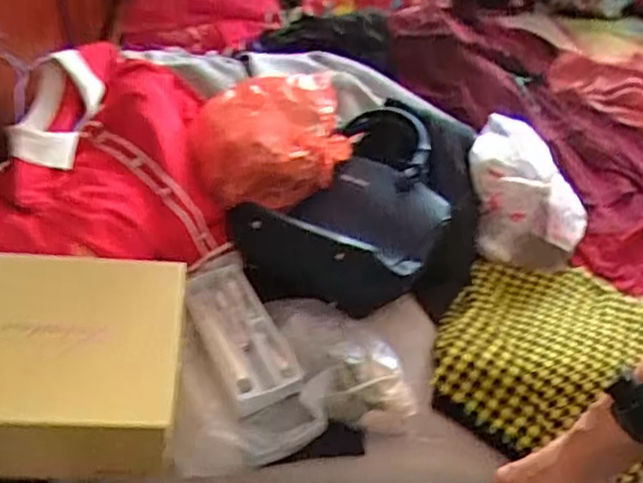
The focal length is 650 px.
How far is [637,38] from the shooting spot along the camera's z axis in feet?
5.613

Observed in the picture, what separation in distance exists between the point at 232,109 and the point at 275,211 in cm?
18.9

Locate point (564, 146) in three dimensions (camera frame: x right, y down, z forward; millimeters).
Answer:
(461, -181, 1263)

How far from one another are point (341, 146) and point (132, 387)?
0.515m

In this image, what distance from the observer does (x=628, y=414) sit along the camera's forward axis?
0.499m

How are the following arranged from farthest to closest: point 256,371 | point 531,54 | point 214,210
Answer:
point 531,54
point 214,210
point 256,371

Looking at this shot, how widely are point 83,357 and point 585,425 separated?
54.0cm

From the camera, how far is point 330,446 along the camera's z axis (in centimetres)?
81.7

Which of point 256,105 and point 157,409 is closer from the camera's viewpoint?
point 157,409

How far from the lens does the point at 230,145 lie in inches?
38.79

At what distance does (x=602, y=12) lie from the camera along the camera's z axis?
1.813 meters

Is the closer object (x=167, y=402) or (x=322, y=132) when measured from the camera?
(x=167, y=402)

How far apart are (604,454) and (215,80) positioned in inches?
36.45

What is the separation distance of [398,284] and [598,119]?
0.680 meters

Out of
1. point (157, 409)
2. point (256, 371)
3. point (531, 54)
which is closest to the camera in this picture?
point (157, 409)

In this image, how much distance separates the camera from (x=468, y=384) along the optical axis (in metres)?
0.844

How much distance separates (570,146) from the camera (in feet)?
4.165

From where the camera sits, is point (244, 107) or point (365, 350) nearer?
point (365, 350)

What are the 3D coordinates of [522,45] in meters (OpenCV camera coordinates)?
(0.469, -0.459, 1.554)

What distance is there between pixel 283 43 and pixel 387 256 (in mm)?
610

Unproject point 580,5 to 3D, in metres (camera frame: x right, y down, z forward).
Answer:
(0.688, -0.629, 1.776)

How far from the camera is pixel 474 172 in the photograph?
3.506ft

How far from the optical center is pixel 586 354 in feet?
2.868
